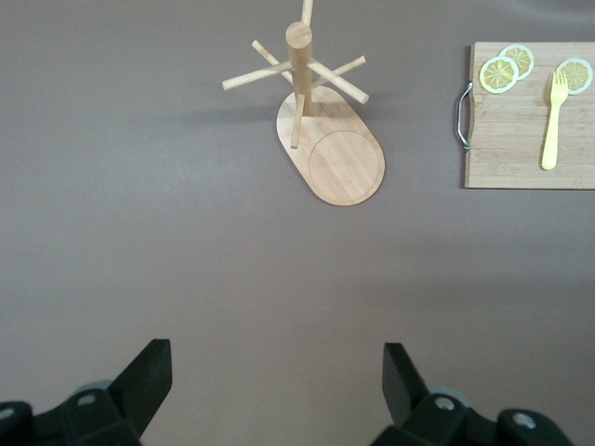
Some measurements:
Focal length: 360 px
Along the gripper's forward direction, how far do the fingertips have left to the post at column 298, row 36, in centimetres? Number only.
18.5
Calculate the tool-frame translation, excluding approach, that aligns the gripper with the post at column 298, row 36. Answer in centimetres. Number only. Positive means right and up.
(0.9, 22.2)
